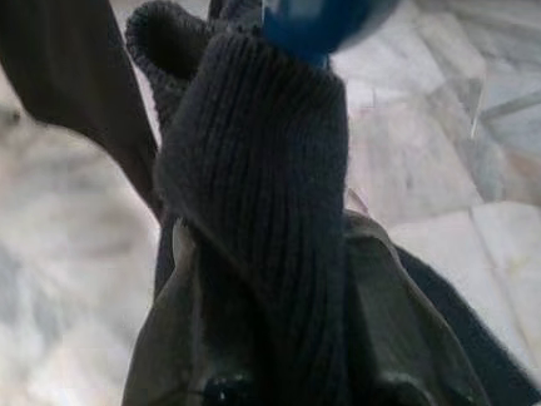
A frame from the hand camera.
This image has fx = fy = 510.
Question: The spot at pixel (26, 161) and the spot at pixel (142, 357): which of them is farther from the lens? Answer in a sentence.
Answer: My answer is the spot at pixel (26, 161).

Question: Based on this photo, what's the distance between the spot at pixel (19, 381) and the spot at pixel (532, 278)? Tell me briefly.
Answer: Just about 88.4 centimetres.

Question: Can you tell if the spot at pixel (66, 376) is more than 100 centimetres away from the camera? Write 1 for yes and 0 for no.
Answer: 0

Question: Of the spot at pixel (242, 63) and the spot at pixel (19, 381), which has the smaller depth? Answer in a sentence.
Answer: The closer one is the spot at pixel (242, 63).

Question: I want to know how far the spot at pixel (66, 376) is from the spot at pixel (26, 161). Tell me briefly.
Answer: About 45.7 centimetres apart.

